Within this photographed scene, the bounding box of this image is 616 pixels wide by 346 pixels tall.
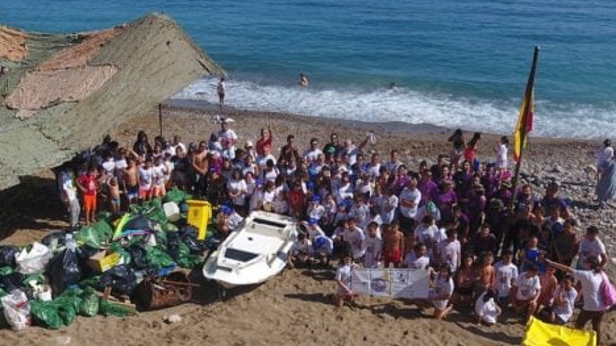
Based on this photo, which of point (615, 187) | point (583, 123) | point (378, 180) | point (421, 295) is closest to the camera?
point (421, 295)

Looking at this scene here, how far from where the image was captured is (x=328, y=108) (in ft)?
94.3

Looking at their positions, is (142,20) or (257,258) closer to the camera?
(257,258)

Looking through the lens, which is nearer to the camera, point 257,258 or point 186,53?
point 257,258

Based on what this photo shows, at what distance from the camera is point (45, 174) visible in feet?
55.6

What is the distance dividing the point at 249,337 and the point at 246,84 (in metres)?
23.6

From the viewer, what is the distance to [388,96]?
100 ft

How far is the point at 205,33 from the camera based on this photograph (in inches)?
1679

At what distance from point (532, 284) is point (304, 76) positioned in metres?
23.7

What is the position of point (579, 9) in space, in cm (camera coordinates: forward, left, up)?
(4974, -2066, 1239)

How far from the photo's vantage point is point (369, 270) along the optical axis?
36.4 ft

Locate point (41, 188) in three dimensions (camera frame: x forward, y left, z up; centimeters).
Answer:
(1587, 669, -40)

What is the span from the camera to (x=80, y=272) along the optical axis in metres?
11.1

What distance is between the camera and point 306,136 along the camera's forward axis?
23972 millimetres

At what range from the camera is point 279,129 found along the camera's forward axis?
2467cm

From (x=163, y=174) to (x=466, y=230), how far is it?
22.2 ft

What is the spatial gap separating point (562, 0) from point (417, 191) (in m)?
47.5

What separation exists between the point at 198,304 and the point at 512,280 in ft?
17.7

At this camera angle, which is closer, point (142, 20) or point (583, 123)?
point (142, 20)

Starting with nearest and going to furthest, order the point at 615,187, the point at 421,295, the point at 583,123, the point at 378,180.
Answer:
the point at 421,295 < the point at 378,180 < the point at 615,187 < the point at 583,123

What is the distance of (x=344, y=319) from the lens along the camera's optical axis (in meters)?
10.7

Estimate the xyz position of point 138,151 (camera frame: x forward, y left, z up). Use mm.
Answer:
(15382, 4089, 509)

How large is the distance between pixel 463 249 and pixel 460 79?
22306 millimetres
